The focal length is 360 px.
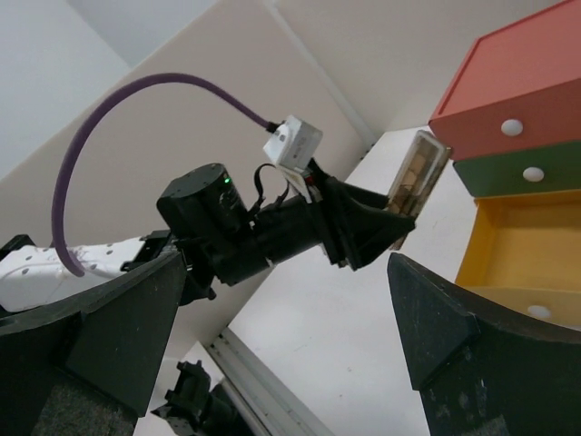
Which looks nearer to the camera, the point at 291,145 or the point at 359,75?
the point at 291,145

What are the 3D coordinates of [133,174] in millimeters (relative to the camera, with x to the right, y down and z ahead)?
(-359, -88, 773)

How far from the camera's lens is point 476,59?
499mm

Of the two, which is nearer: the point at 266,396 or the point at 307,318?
the point at 266,396

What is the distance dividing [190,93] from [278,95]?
0.236 metres

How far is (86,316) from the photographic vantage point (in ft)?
0.271

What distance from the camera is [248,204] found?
2.996 feet

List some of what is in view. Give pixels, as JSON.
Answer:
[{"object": "purple cable", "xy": [168, 79]}]

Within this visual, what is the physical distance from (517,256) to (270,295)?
20.23 inches

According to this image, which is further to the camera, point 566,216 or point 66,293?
point 566,216

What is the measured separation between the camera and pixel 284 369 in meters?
0.629

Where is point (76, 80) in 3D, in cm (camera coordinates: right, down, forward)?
(-115.9, -70.5, 184.1)

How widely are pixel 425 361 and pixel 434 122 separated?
408 millimetres

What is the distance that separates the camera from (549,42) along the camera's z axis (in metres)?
0.409

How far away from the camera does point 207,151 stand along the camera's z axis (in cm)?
85.7

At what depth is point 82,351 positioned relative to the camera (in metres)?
0.081

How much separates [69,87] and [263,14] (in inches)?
56.41

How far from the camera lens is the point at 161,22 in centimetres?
139.1
